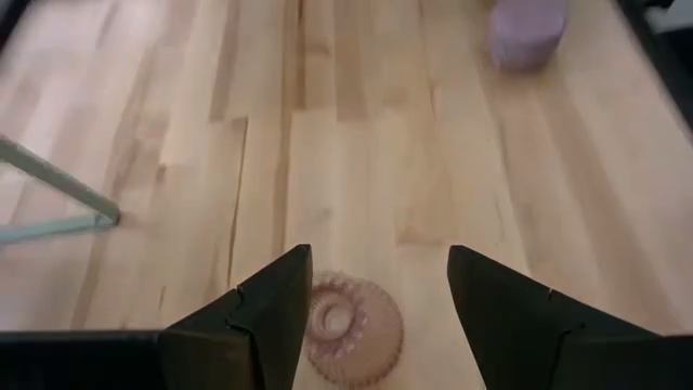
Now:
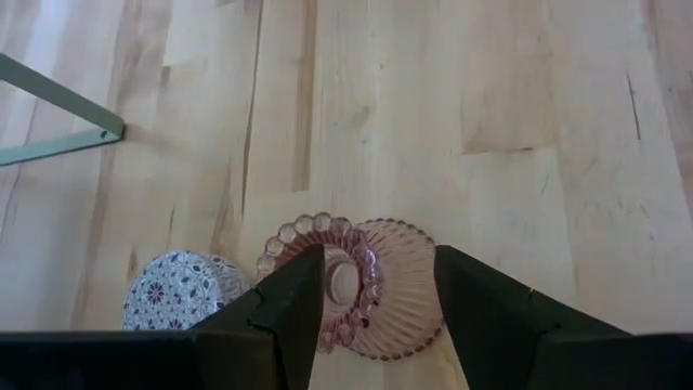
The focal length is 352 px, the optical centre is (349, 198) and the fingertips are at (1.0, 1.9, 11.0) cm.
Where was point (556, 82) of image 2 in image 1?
[455, 199]
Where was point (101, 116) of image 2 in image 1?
[98, 200]
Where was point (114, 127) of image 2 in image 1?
[109, 212]
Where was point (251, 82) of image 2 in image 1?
[237, 185]
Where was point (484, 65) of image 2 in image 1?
[409, 185]
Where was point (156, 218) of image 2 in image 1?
[147, 293]
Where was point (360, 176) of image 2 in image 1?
[323, 260]
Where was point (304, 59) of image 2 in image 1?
[280, 171]
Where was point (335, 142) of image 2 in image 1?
[303, 234]
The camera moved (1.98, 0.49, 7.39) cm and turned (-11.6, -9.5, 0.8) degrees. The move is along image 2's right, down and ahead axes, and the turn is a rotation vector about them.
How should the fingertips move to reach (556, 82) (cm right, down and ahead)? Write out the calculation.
In image 1: (455, 199)
Lens distortion: small
With the camera's turn undone = (455, 199) rotated by (11.6, 9.5, -0.8) degrees = (525, 122)
Shift in y = 122 − 82 = 40 px
Pixels from centre = 122 − 198 = -76 px
Depth = (focal length × move down − pixels from centre × move ahead) ÷ shift = (352 × 0.49 − (-76) × 7.39) ÷ 40 = (172.48 − (-561.64)) ÷ 40 = 734.12 ÷ 40 = 18.4 cm
Right of the camera = (x − centre x) × depth ÷ focal length = (556 − 349) × 18.4 ÷ 352 = 10.8 cm
Down from the camera = (y − centre y) × depth ÷ focal length = (82 − 198) × 18.4 ÷ 352 = -6.1 cm
From the fingertips = (right, down, depth) − fingertips = (10.8, -6.1, 18.4) − (1.0, 1.9, 11.0) = (9.8, -8.0, 7.4) cm
Between the fingers? no
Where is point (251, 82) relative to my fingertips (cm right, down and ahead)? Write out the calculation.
In image 1: (237, 185)
Lens distortion: small
With the camera's turn undone = (237, 185) rotated by (11.6, 9.5, -0.8) degrees = (296, 115)
Shift in x = 296 − 251 = 45 px
Pixels from centre = 296 − 349 = -53 px
Depth = (focal length × move right − pixels from centre × move ahead) ÷ shift = (352 × 1.98 − (-53) × 7.39) ÷ 45 = (696.96 − (-391.67)) ÷ 45 = 1088.63 ÷ 45 = 24.2 cm
Right of the camera = (x − centre x) × depth ÷ focal length = (251 − 349) × 24.2 ÷ 352 = -6.7 cm
Down from the camera = (y − centre y) × depth ÷ focal length = (82 − 198) × 24.2 ÷ 352 = -8.0 cm
From the fingertips = (right, down, depth) − fingertips = (-6.7, -8.0, 24.2) − (1.0, 1.9, 11.0) = (-7.7, -9.9, 13.2) cm
Between the fingers? no
